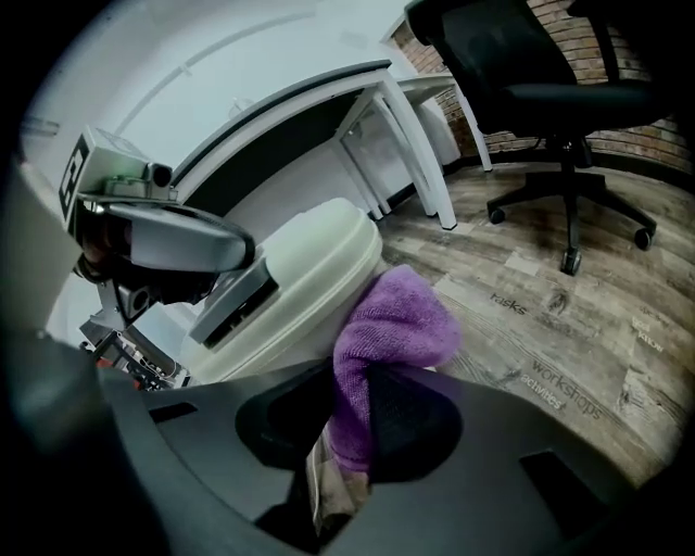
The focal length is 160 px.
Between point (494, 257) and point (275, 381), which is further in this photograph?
point (494, 257)

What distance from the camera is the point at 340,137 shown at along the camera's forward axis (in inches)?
35.58

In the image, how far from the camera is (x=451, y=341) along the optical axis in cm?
9.9

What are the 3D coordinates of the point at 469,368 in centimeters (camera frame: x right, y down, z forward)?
(26.3, 19.6, 29.0)

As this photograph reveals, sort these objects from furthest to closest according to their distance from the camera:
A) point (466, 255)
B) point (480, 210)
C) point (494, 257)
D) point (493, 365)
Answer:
point (480, 210), point (466, 255), point (494, 257), point (493, 365)

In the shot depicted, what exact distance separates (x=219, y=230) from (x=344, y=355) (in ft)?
0.332

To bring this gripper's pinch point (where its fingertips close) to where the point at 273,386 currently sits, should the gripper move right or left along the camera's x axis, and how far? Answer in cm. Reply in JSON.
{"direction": "left", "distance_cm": 2.4}

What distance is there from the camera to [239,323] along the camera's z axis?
0.249ft

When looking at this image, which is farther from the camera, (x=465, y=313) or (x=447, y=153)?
(x=447, y=153)

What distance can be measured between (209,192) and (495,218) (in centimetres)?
117.6

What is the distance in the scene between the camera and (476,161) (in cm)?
105.1

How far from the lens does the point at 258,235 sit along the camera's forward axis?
108.2cm

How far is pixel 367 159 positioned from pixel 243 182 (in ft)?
3.011

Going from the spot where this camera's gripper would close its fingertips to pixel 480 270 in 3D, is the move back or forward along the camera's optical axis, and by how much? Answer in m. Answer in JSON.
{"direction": "forward", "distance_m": 0.338}

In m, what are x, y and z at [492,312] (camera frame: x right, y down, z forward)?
(0.364, 0.083, 0.341)

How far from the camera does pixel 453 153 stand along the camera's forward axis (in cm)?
115.9

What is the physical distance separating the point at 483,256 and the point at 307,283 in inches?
24.49

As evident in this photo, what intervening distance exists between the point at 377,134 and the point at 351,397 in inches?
61.44

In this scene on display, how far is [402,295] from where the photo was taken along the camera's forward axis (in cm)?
10.4

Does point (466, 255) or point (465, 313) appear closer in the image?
point (465, 313)

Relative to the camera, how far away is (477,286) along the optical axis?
41.8 cm

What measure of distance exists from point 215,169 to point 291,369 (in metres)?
0.566

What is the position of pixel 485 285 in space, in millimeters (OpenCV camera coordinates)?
(396, 15, 401)

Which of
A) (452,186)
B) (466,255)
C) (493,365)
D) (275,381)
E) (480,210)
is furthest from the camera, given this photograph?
(452,186)

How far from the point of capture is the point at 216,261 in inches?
2.91

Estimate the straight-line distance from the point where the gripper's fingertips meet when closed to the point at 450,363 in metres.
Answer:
0.354

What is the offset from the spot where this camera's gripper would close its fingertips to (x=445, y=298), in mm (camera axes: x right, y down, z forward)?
(298, 2, 354)
